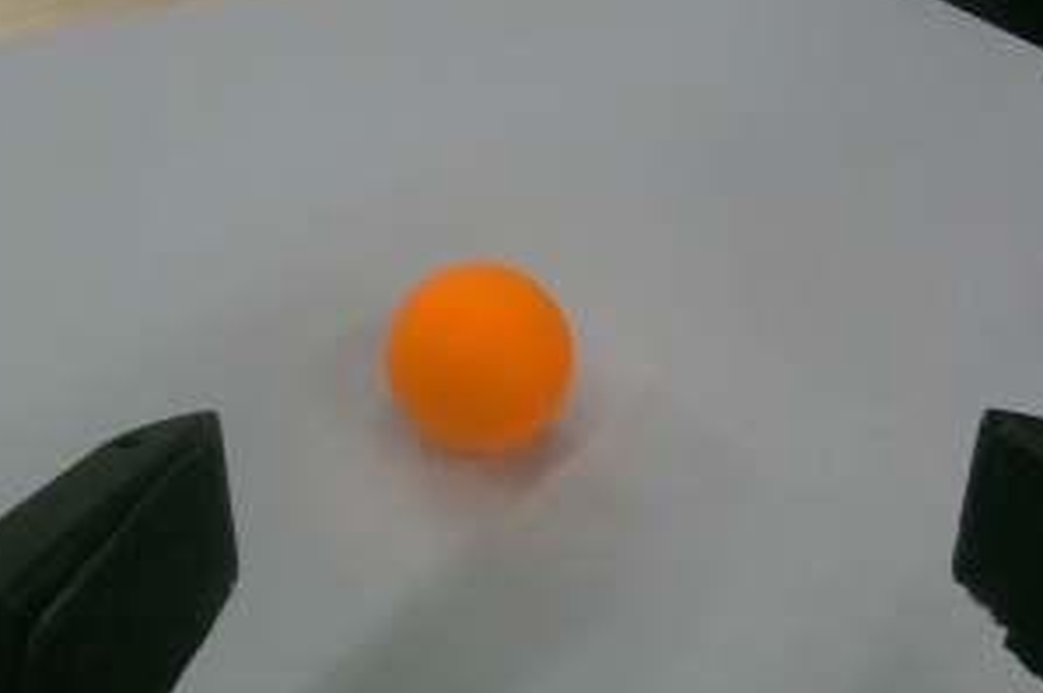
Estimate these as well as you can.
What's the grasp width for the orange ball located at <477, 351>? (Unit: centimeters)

roughly 4 centimeters

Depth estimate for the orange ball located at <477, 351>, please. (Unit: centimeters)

Around 15 centimeters.

